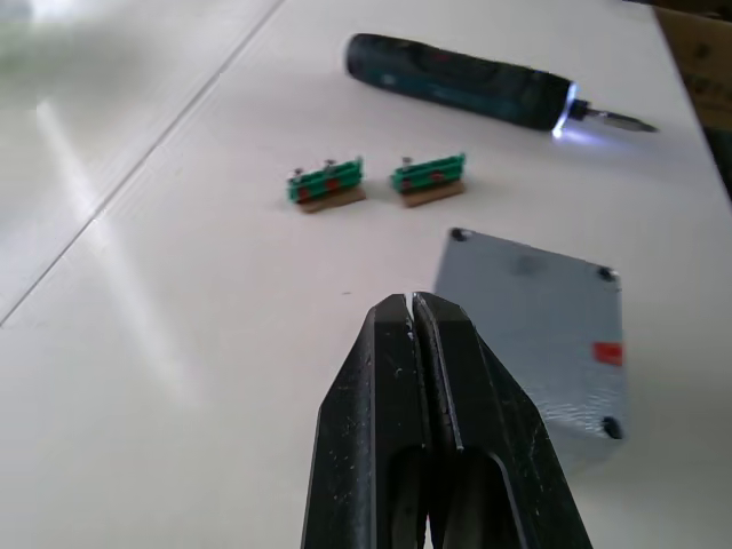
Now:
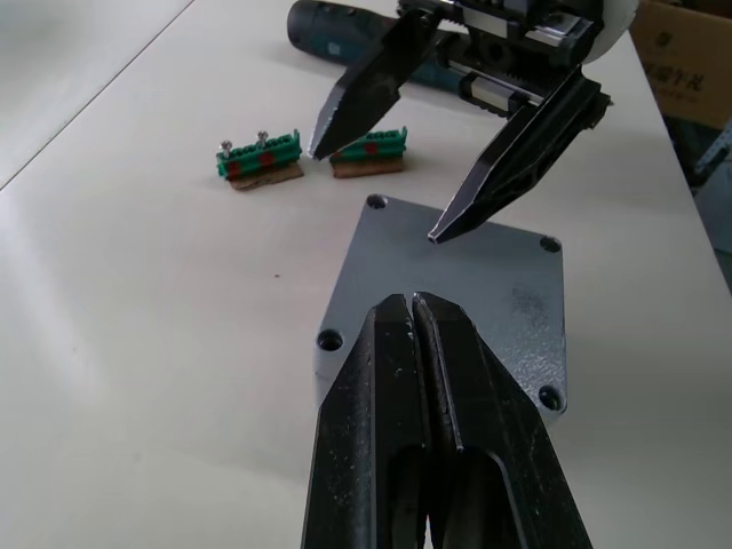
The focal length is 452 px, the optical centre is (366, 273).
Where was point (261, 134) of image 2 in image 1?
[328, 161]
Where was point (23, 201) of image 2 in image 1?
[117, 224]
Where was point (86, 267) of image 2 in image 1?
[176, 284]
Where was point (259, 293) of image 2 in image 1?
[332, 310]
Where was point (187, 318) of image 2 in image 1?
[269, 333]
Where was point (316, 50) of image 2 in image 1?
[372, 80]
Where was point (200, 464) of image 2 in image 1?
[290, 467]
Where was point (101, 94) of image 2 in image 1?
[177, 123]
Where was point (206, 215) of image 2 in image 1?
[279, 237]
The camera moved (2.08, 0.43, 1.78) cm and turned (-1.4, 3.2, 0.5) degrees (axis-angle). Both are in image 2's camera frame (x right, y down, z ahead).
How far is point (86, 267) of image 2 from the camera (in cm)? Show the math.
Match in image 1: (176, 284)
Lens distortion: small
Without the rotation = (176, 284) rotated by (1.4, -3.2, -0.5) degrees = (146, 275)
Parallax in x = 146 - 86 = 60 px
Pixels from centre = 146 - 366 = -220 px
Depth = (focal length * move right - pixels from centre * move ahead) / parallax = (452 * 2.08 - (-220) * 1.78) / 60 = (940.16 - (-391.6)) / 60 = 1331.76 / 60 = 22.2 cm
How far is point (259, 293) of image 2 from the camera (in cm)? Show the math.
Match in image 1: (332, 310)
Lens distortion: small
Without the rotation = (332, 310) rotated by (1.4, -3.2, -0.5) degrees = (307, 299)
Parallax in x = 307 - 259 = 48 px
Pixels from centre = 307 - 366 = -59 px
Depth = (focal length * move right - pixels from centre * move ahead) / parallax = (452 * 2.08 - (-59) * 1.78) / 48 = (940.16 - (-105.02)) / 48 = 1045.18 / 48 = 21.8 cm
